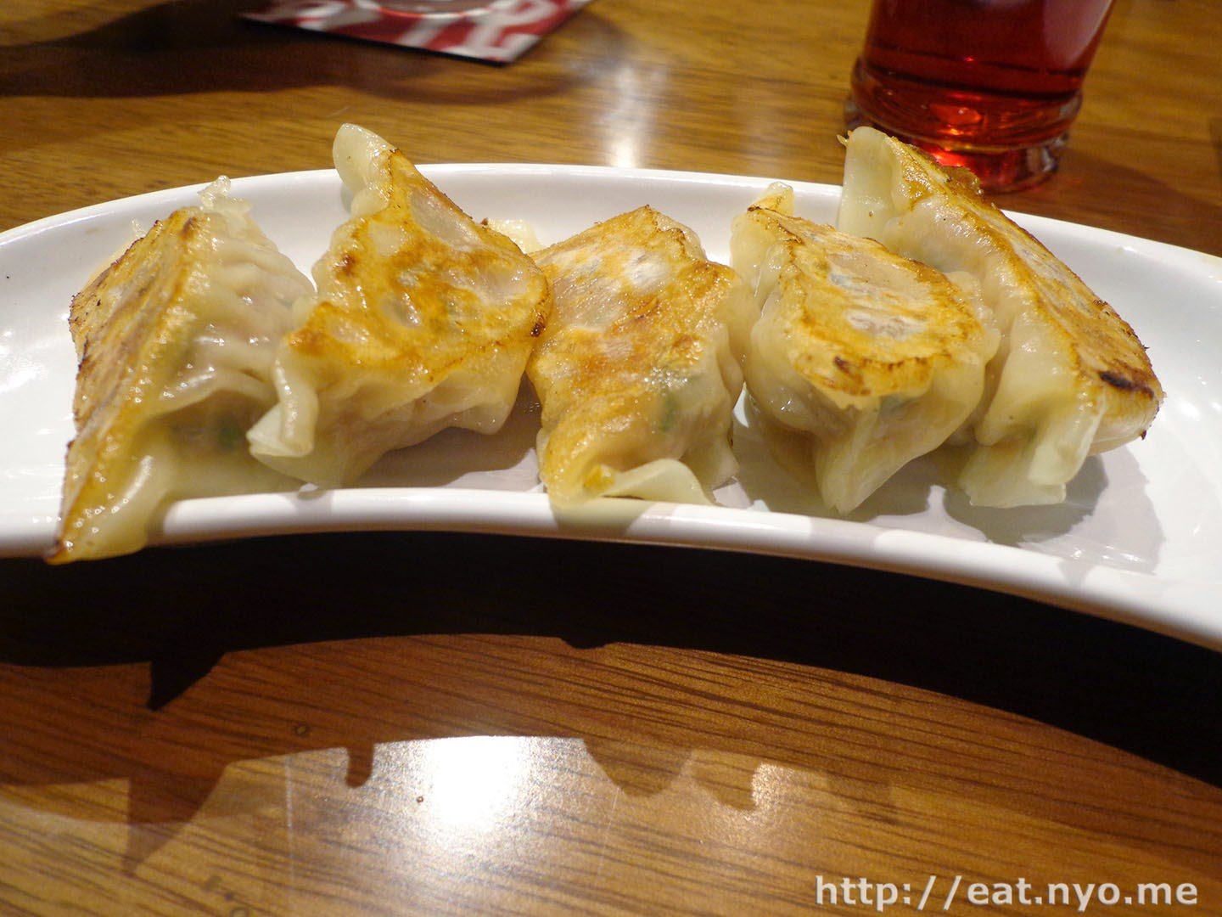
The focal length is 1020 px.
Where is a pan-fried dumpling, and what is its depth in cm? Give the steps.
Pixel: (172, 374)
Edges: (103, 554), (238, 202)
Size in pixels = √((238 − 103)² + (554 − 202)²) = 377 px
Real size ≈ 7.0 cm
Distance = focal length × real size ÷ size in pixels = 1020 × 7.0 ÷ 377 = 18.9 cm
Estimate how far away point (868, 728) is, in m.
0.181
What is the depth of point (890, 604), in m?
0.197
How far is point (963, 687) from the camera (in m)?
0.187
